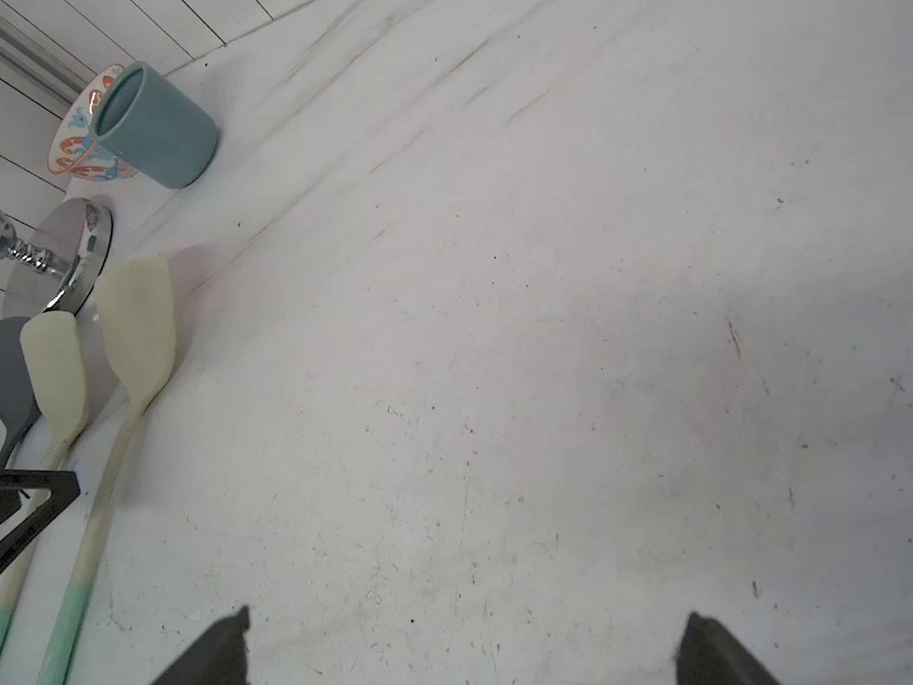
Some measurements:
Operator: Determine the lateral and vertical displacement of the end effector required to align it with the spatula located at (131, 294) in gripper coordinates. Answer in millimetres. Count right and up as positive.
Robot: [-245, -59]
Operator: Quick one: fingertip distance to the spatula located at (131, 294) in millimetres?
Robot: 390
